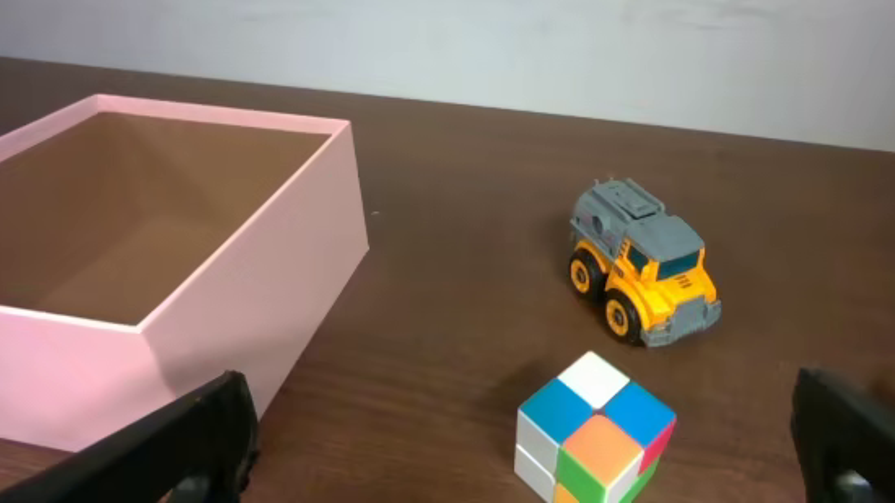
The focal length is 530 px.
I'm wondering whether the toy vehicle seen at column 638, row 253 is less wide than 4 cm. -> no
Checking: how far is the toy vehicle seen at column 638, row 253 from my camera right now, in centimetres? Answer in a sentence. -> Relative to the camera, the toy vehicle seen at column 638, row 253 sits at a depth of 30.6 cm.
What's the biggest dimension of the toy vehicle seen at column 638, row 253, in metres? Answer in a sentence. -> End to end, the toy vehicle seen at column 638, row 253 spans about 0.109 m.
